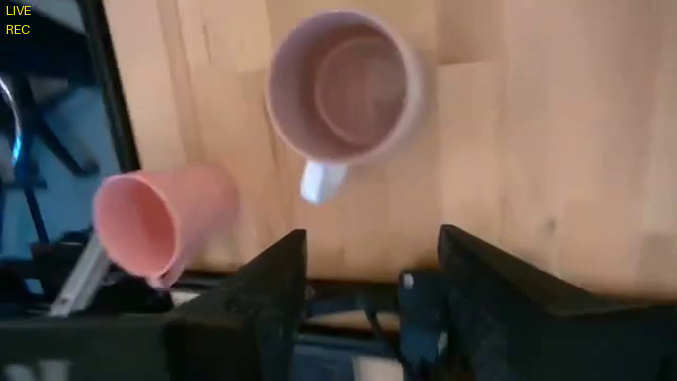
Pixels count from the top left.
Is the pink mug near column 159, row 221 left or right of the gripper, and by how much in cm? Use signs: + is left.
17
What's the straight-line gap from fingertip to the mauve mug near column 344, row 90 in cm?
20
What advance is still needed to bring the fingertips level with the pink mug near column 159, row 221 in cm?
17
